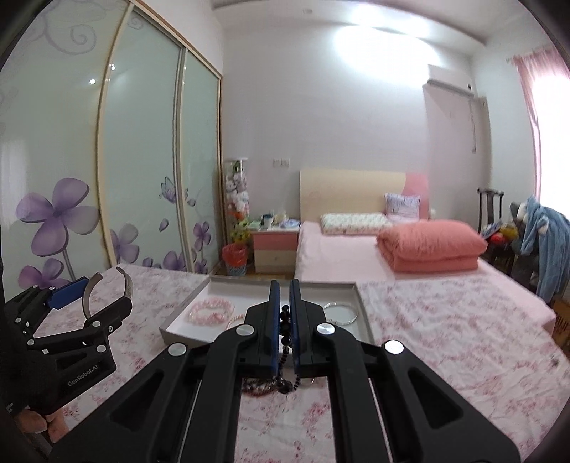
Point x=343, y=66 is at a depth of 1937 mm.
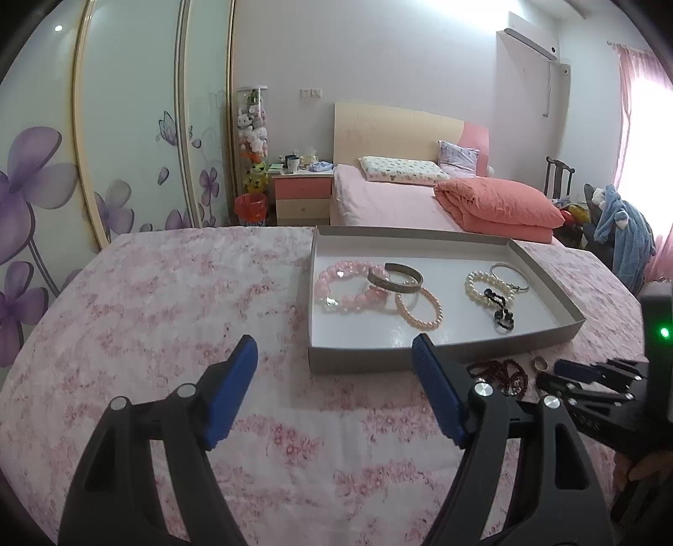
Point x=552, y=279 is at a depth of 265 mm.
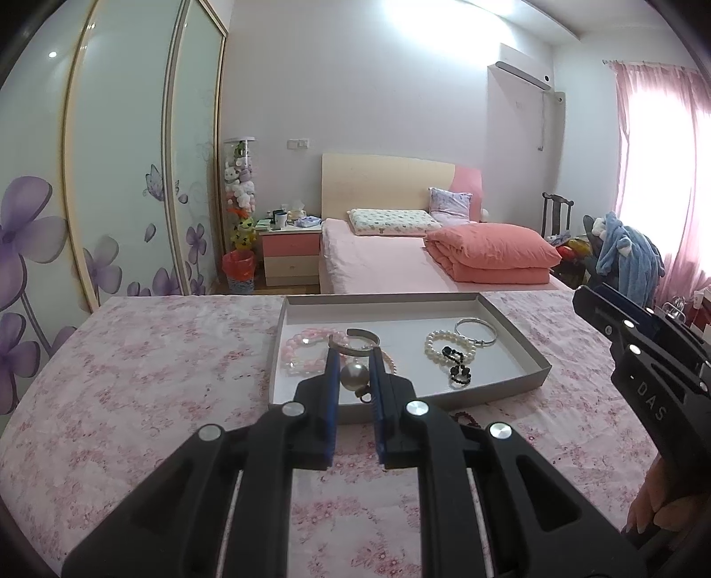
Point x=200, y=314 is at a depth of 398 mm.
